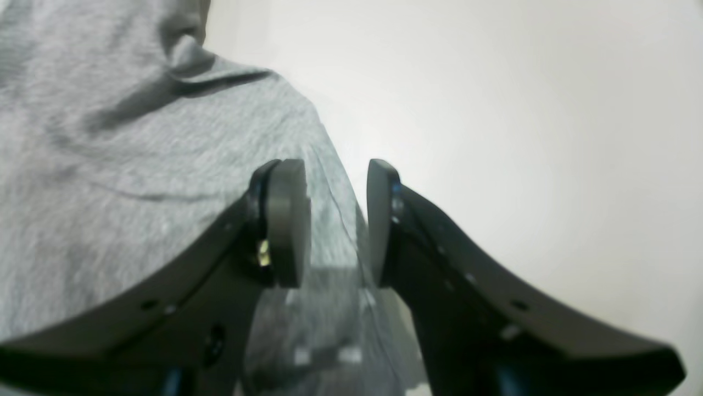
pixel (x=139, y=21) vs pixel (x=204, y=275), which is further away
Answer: pixel (x=139, y=21)
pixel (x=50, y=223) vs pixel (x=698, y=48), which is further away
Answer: pixel (x=698, y=48)
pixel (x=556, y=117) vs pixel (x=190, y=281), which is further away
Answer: pixel (x=556, y=117)
